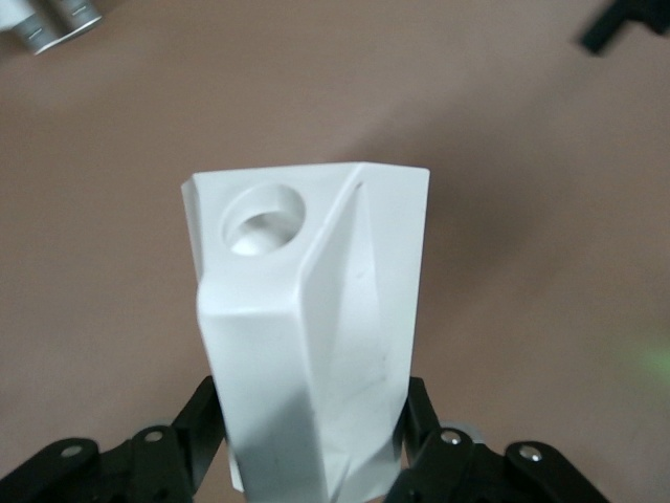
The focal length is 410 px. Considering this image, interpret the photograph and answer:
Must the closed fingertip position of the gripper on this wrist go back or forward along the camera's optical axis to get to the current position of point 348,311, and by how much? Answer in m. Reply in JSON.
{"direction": "back", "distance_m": 0.048}

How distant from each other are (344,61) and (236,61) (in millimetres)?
147

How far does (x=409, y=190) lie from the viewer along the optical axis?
0.402 feet

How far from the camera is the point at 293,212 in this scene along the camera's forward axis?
0.109 m

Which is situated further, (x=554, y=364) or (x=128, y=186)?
(x=554, y=364)

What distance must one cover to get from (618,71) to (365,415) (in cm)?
77.7

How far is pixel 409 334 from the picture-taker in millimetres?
134

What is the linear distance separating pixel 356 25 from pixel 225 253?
0.573m

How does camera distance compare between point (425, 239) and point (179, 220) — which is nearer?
point (179, 220)

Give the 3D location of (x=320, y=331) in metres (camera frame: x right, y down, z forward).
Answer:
(-0.004, 0.019, 0.102)

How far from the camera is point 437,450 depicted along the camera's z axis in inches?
4.20

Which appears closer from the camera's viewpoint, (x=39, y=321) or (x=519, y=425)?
(x=39, y=321)

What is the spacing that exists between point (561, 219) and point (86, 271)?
0.652 metres

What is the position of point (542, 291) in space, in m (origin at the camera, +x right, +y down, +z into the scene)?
(0.302, 0.053, 0.596)

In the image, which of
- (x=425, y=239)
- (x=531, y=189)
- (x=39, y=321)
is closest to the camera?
(x=39, y=321)

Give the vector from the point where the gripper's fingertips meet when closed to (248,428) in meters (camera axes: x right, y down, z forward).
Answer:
(-0.012, -0.019, -0.062)

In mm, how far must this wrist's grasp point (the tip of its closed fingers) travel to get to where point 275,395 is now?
72

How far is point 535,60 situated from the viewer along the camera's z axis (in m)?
0.625

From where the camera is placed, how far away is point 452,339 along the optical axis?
1.843ft

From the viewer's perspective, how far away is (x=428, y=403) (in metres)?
0.136

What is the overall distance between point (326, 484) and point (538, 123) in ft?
2.128

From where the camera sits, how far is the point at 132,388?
47.2 cm

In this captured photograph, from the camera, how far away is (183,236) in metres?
0.497

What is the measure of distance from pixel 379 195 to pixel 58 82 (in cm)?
53.7

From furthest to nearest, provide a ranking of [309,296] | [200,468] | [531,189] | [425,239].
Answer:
1. [531,189]
2. [425,239]
3. [200,468]
4. [309,296]

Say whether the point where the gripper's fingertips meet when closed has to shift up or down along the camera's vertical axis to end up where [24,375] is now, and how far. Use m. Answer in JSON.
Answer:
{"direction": "down", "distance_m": 0.071}

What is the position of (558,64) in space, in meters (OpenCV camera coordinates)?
(0.347, -0.302, 0.634)
